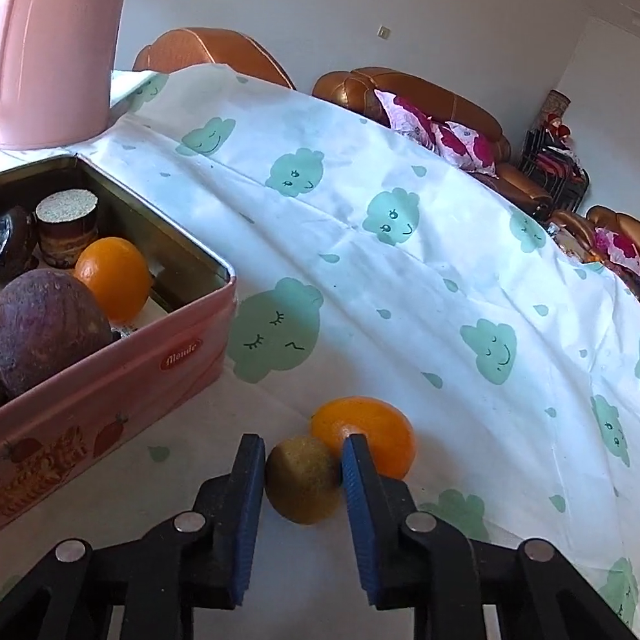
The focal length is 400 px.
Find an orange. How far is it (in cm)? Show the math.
Pixel: (386, 428)
Edge pixels: (316, 412), (416, 451)
Apparent size = √((416 − 316)² + (451 − 412)²) = 107 px
Real size ≈ 3.9 cm
Depth = focal length × real size ÷ apparent size = 400 × 3.9 ÷ 107 = 14.6 cm
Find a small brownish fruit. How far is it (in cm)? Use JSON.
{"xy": [303, 474], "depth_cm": 11.3}
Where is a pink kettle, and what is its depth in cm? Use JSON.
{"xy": [45, 78], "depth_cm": 23.2}
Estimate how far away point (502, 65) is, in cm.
262.1
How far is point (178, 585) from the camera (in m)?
0.056
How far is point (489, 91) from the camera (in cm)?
280.1
